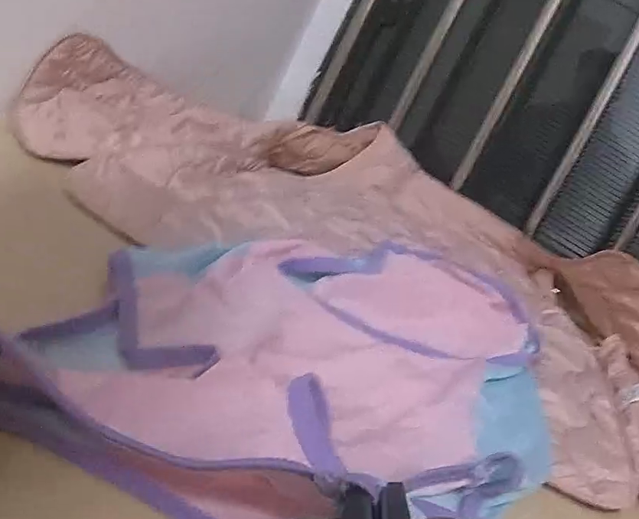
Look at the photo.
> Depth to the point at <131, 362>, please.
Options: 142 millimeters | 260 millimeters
260 millimeters
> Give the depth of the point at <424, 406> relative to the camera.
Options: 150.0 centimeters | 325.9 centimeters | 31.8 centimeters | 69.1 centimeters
31.8 centimeters
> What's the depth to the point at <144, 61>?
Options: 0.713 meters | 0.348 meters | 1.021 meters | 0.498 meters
0.713 meters
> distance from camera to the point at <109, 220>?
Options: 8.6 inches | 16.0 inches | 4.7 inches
16.0 inches
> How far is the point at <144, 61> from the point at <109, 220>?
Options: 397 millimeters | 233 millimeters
397 millimeters
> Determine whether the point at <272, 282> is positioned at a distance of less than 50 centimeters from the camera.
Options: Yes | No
Yes
